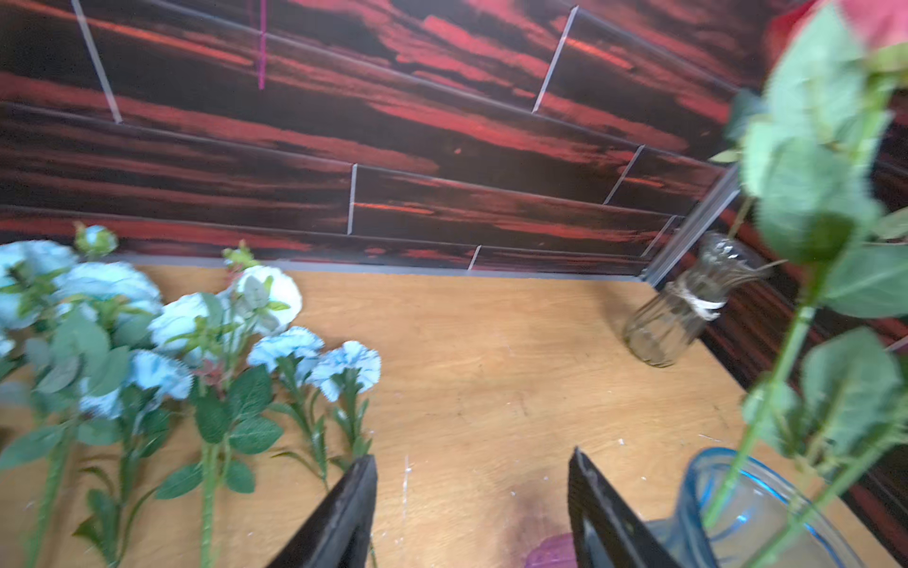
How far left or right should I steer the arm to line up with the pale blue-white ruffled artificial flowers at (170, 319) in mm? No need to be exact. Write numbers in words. Left: two hundred seventy-two millimetres.
